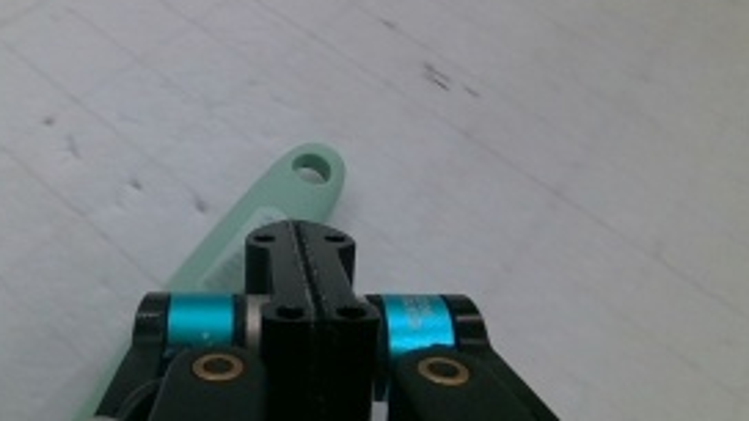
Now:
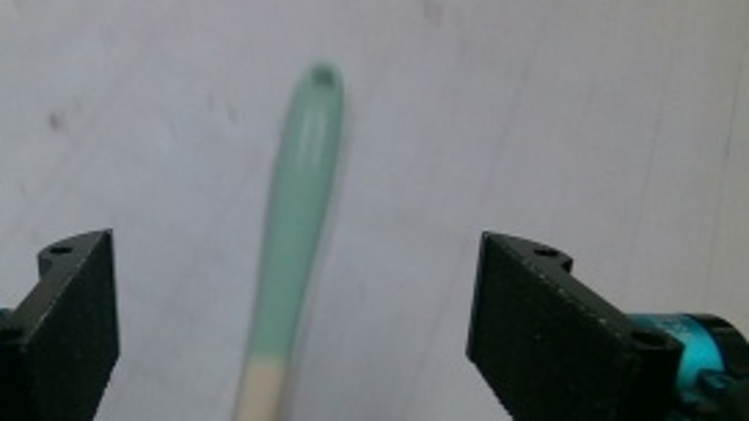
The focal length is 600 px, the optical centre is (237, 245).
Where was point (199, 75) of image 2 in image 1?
[54, 71]
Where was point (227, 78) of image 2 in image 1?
[92, 83]
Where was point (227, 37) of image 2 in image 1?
[119, 30]
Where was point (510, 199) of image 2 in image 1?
hidden
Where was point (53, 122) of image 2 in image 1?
out of view
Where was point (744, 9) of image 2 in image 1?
out of view
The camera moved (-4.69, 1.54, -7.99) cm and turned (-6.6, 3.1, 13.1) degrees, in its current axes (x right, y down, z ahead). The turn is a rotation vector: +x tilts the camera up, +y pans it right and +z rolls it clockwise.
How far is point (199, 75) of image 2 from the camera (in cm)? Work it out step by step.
In image 1: (54, 71)
Lens distortion: small
Without the rotation = (54, 71) rotated by (6.6, -3.1, -13.1) degrees = (-35, 43)
Parallax in x = -35 − 199 = -234 px
Pixels from centre = -35 − 237 = -272 px
Depth = (focal length × move right − pixels from centre × move ahead) ÷ parallax = (600 × (-4.69) − (-272) × (-7.99)) ÷ (-234) = (-2814 − 2173.28) ÷ (-234) = -4987.28 ÷ (-234) = 21.3 cm
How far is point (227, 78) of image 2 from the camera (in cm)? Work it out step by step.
In image 1: (92, 83)
Lens distortion: small
Without the rotation = (92, 83) rotated by (6.6, -3.1, -13.1) degrees = (8, 47)
Parallax in x = 8 − 227 = -219 px
Pixels from centre = 8 − 237 = -229 px
Depth = (focal length × move right − pixels from centre × move ahead) ÷ parallax = (600 × (-4.69) − (-229) × (-7.99)) ÷ (-219) = (-2814 − 1829.71) ÷ (-219) = -4643.71 ÷ (-219) = 21.2 cm
